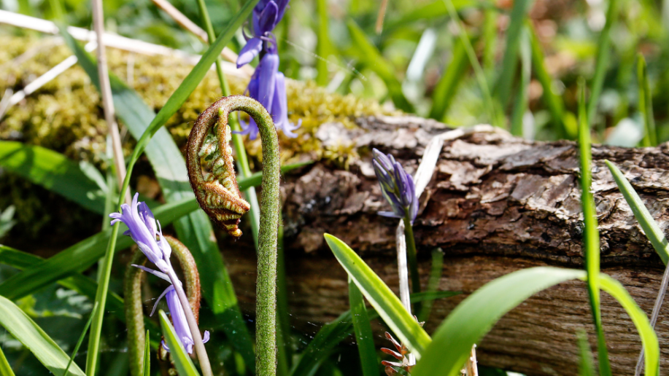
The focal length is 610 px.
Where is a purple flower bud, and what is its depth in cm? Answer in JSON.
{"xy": [395, 186], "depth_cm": 19.5}
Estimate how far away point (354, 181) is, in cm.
24.1
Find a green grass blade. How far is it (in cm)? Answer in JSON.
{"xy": [209, 58], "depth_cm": 17.4}
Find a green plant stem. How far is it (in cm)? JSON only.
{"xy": [412, 264], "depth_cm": 21.0}
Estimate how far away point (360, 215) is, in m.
0.234
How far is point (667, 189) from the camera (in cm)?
19.3
